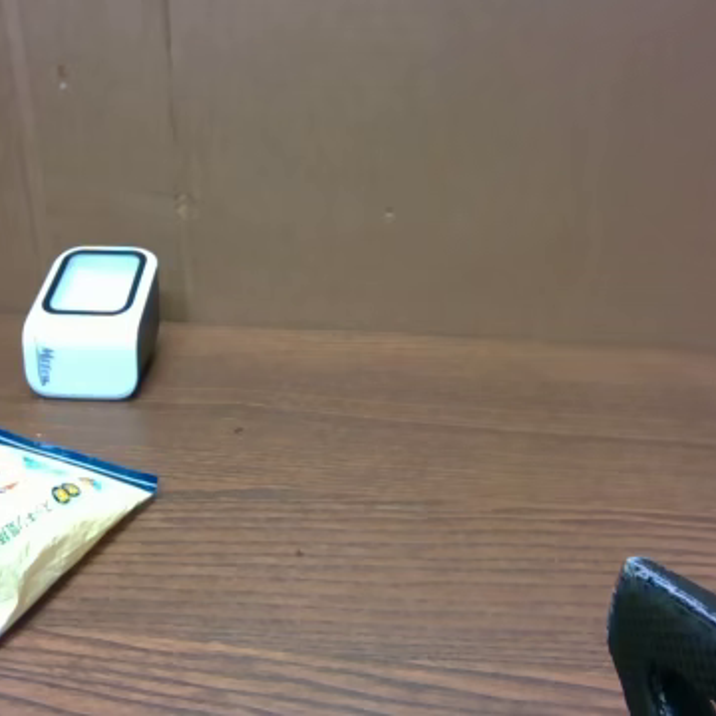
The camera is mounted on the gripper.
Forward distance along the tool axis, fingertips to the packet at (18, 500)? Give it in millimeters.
190
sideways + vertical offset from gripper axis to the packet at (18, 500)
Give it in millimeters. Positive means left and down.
(+139, +129)
